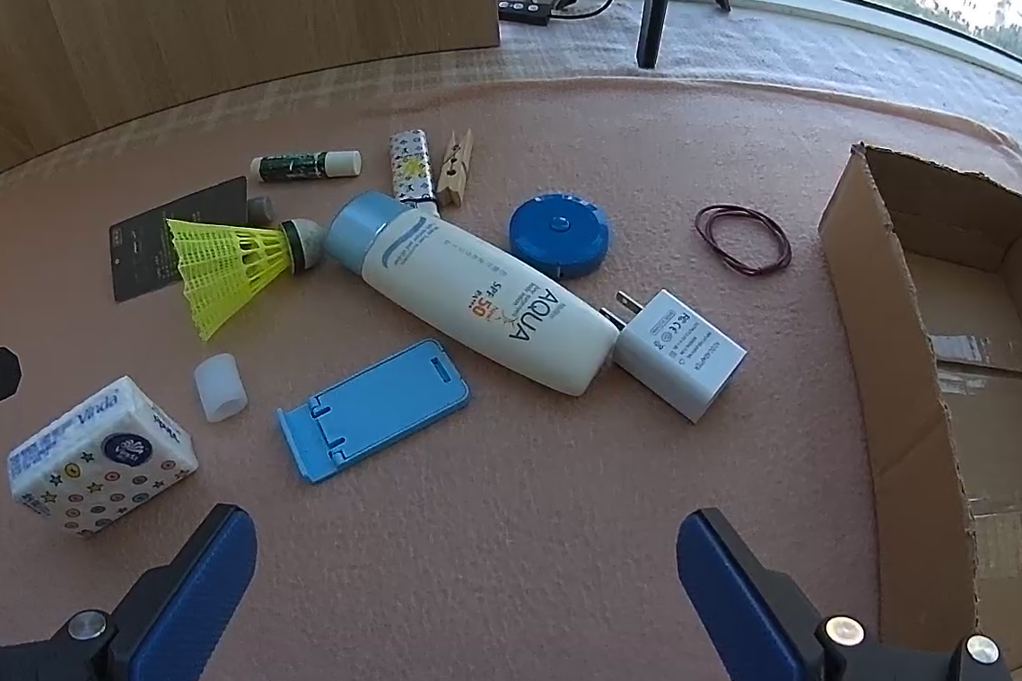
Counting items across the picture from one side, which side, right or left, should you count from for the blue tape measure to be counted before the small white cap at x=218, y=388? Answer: right
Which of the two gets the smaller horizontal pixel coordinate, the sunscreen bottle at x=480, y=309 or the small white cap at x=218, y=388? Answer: the small white cap
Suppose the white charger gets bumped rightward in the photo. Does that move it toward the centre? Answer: no
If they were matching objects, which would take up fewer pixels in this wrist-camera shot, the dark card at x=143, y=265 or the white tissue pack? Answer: the dark card
